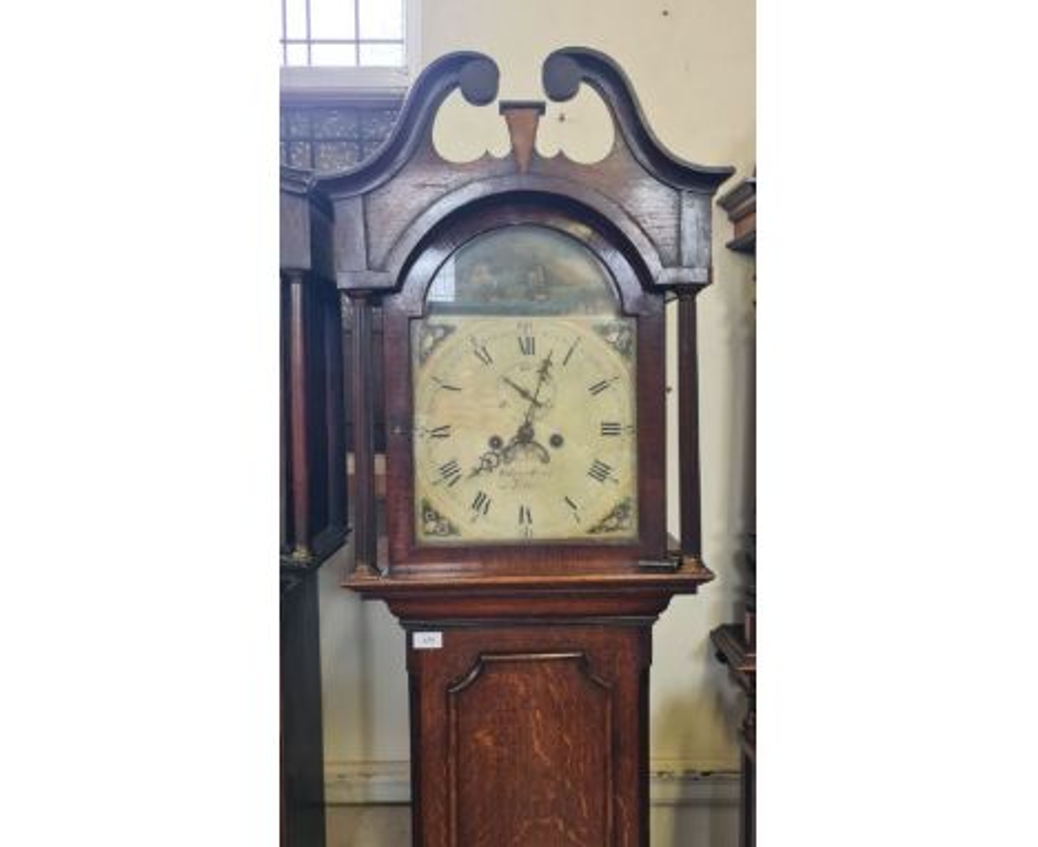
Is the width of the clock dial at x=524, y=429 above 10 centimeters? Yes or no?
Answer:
Yes
